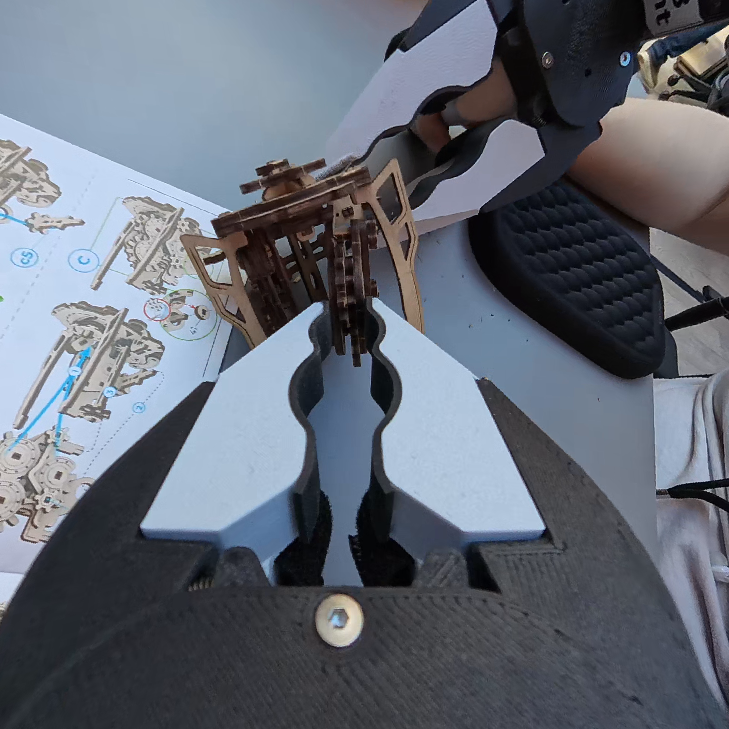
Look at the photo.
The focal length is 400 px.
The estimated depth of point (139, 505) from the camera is 0.069 metres.
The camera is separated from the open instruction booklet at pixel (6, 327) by 0.133 metres.
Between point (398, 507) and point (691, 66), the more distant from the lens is point (691, 66).
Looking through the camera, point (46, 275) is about 0.143 metres away.
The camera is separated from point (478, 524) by 0.067 metres.
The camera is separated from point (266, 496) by 0.070 metres.
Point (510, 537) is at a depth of 0.066 metres.
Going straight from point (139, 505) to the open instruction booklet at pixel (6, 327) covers 0.112 metres.
